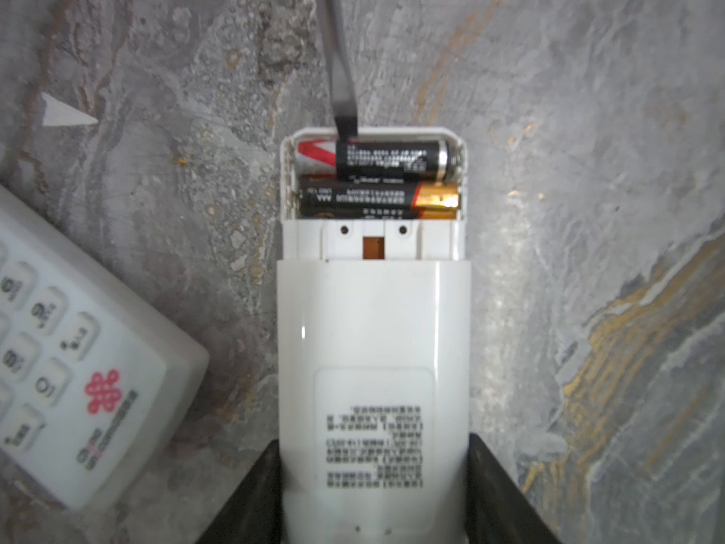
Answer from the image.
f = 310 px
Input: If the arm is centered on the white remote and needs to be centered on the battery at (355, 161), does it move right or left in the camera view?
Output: right
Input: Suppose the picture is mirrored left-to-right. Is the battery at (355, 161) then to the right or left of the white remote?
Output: left
